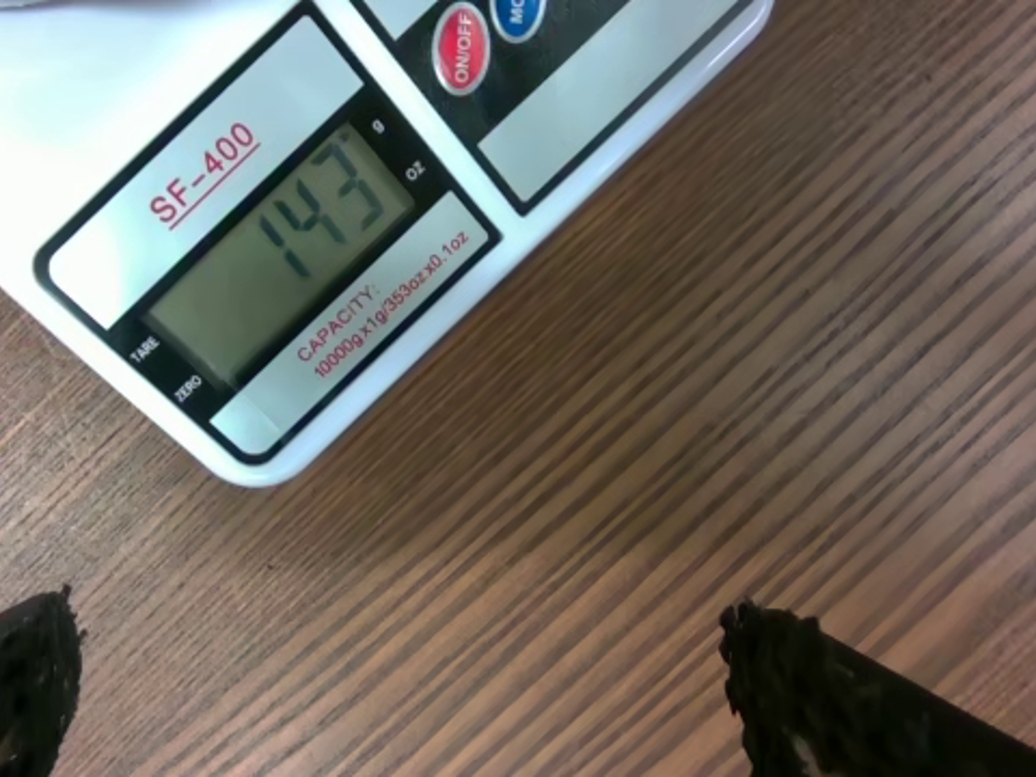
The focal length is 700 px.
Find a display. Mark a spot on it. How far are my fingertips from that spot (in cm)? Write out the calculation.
Where the fingertips would meet: pixel (415, 638), depth ≈ 9.5 cm
Display: pixel (339, 201), depth ≈ 12.9 cm
Forward = object depth − fingertip depth = 12.9 − 9.5 = 3.4 cm
Right of the fingertips ≈ -1.4 cm
Down from the fingertips ≈ -6.8 cm
Straight-line distance = √(forward² + right² + down²) = √(3.4² + (-1.4)² + (-6.8)²) = 7.7 cm
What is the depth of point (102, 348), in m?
0.13
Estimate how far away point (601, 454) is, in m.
0.17
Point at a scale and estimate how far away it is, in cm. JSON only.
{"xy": [249, 180], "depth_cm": 12.5}
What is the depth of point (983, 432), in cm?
18.2
